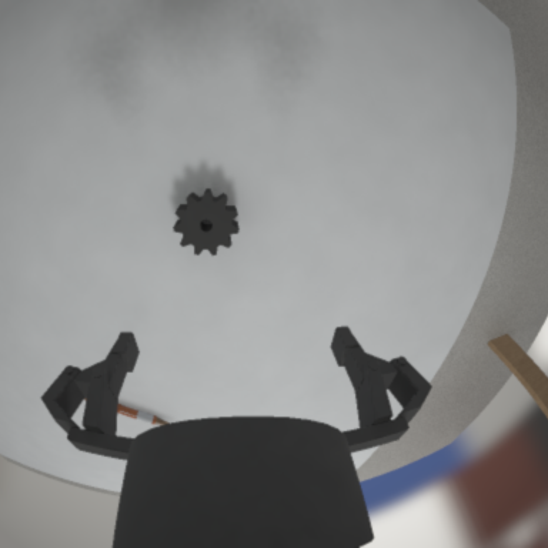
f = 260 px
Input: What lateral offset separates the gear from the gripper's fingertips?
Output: left 14 mm
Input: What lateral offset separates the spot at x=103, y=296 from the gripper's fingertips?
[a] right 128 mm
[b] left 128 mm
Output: [b]
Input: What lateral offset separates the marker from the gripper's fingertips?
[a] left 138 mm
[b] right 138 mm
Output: [a]
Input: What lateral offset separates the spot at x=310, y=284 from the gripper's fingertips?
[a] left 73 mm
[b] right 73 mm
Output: [b]
